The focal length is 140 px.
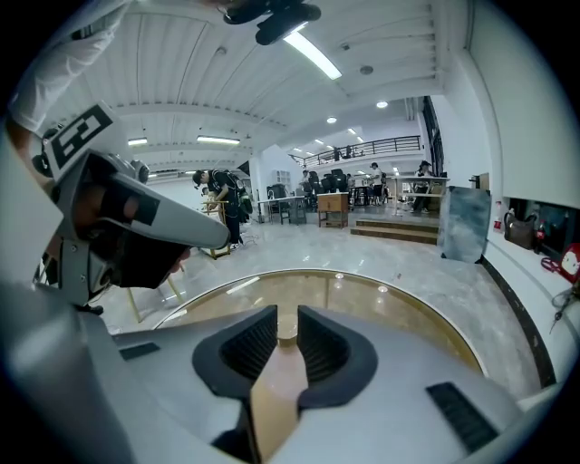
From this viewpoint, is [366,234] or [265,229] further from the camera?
[265,229]

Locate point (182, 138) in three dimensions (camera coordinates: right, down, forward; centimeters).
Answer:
(-289.4, -265.4, 265.9)

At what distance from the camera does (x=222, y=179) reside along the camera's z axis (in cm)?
181.6

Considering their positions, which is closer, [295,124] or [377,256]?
[377,256]

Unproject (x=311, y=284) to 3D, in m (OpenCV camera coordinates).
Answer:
(0.062, 0.138, 0.378)

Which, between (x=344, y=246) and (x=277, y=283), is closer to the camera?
(x=277, y=283)

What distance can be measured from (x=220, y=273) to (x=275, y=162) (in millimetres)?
4467

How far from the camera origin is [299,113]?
2644 millimetres

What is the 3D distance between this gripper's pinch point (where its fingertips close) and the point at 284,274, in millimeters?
306

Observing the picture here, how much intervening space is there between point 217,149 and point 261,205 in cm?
233.3

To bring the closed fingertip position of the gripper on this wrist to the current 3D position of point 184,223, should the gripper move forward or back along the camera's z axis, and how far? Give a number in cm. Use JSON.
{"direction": "back", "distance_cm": 2.1}

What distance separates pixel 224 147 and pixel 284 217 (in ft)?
9.867

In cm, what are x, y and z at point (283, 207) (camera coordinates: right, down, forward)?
(-20.1, -88.0, 421.7)

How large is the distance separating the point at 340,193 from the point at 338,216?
0.567 m

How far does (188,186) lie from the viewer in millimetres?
4319

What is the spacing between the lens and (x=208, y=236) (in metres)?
0.100

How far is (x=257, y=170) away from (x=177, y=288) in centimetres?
428.0

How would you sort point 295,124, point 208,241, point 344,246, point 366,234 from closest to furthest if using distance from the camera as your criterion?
point 208,241, point 344,246, point 366,234, point 295,124

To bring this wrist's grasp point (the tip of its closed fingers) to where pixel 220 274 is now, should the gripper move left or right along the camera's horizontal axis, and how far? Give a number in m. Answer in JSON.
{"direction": "left", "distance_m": 0.726}

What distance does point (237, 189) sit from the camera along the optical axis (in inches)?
77.95

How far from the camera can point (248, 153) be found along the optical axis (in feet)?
14.277

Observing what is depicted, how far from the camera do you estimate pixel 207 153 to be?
13.018ft

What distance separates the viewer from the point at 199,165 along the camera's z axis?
441.2 cm

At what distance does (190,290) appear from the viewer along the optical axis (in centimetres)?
105.2

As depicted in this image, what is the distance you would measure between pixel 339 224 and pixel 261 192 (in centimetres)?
291.6

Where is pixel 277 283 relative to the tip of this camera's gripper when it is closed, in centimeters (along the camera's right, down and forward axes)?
(-2.9, 8.9, 29.1)

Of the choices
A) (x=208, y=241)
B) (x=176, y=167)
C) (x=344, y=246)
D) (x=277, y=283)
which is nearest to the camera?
(x=208, y=241)
